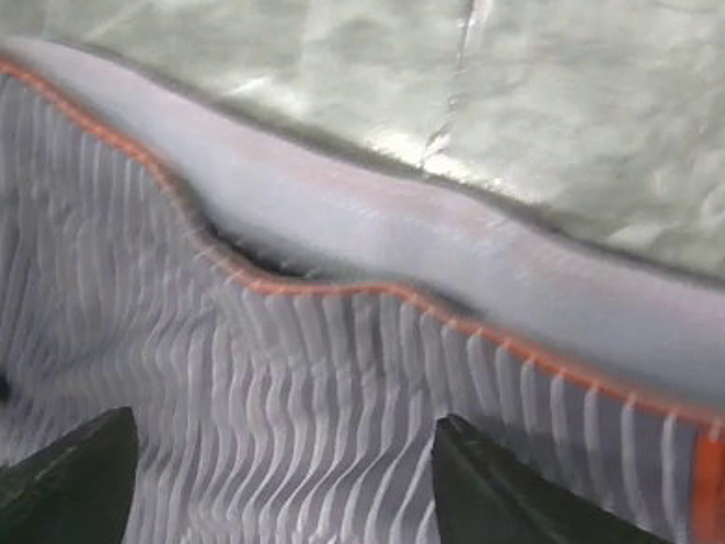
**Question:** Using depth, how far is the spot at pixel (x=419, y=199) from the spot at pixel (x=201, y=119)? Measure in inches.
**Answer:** 2.5 inches.

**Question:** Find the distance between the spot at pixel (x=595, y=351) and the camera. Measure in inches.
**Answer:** 5.2 inches.

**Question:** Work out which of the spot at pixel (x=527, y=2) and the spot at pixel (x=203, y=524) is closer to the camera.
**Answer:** The spot at pixel (x=527, y=2).

